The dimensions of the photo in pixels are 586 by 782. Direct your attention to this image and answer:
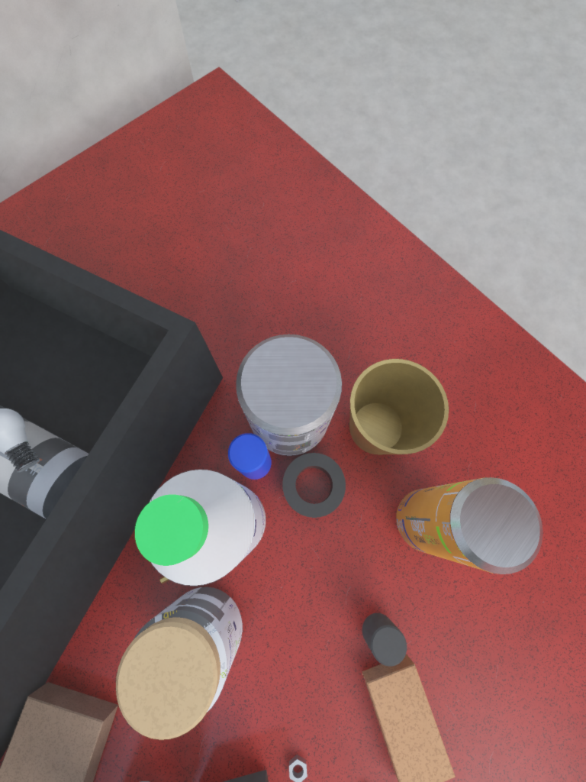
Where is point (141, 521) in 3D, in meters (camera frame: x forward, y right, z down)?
(0.180, -0.067, 0.058)

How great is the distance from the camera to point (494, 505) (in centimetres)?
23.2

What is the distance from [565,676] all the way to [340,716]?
18.3cm

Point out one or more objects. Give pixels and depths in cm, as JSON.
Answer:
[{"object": "cup", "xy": [397, 408], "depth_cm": 37.6}]

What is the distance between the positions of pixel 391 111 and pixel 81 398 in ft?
5.562

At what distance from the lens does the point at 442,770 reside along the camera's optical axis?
28.7cm

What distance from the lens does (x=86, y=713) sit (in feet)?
0.965

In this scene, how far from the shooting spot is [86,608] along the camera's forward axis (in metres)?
0.331

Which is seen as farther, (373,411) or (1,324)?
(1,324)

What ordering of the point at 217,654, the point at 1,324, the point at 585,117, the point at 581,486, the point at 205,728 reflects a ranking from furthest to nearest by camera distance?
the point at 585,117 > the point at 1,324 > the point at 581,486 > the point at 205,728 > the point at 217,654

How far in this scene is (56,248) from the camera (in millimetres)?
436

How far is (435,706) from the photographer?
0.317 meters

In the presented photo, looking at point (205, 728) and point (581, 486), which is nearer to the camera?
point (205, 728)

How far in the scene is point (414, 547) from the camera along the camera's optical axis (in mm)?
334

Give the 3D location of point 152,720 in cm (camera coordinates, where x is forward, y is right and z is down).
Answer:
(22.2, -7.8, 18.1)

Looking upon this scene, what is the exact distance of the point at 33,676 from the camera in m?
0.293

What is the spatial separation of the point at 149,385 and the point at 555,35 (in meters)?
2.362
